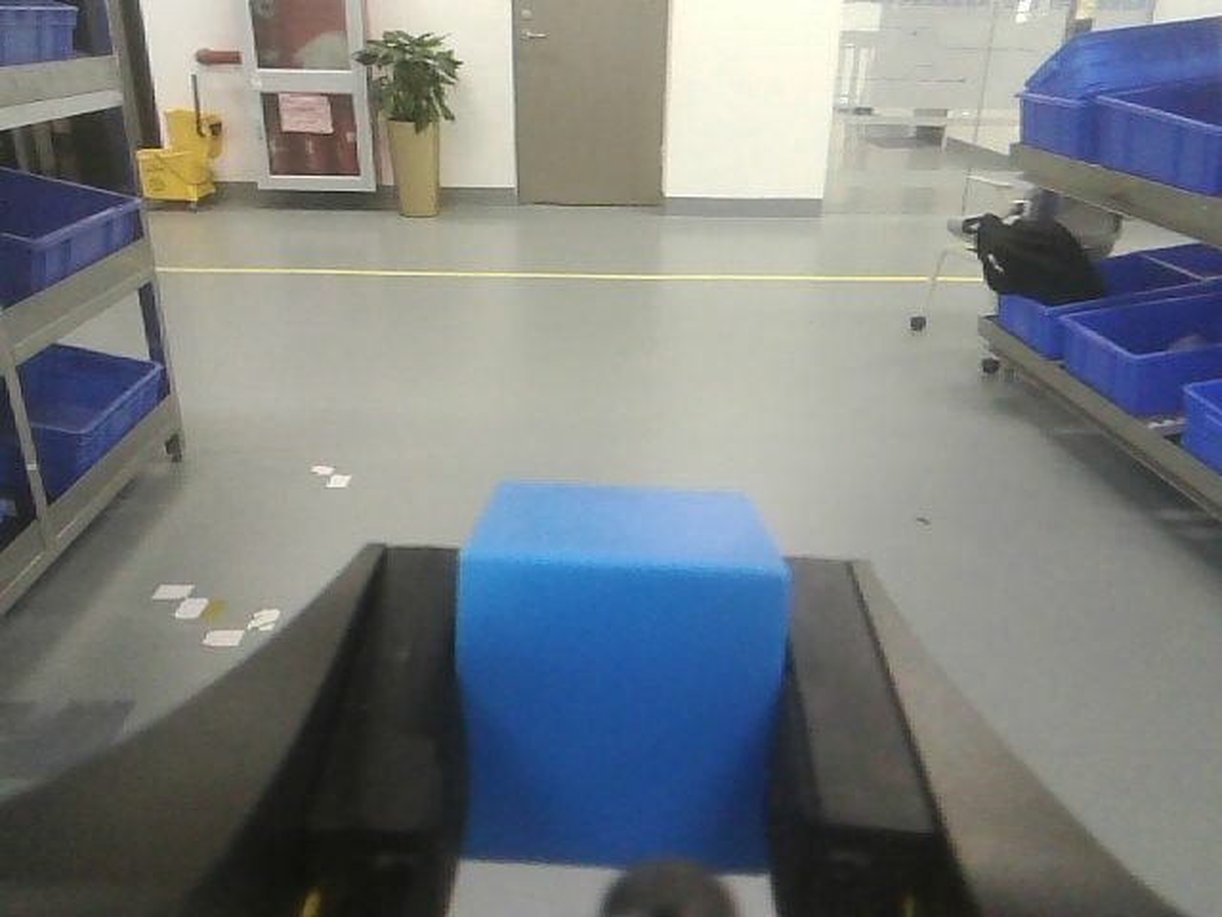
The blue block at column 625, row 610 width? 3.2 centimeters
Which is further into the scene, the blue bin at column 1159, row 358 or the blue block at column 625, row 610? the blue bin
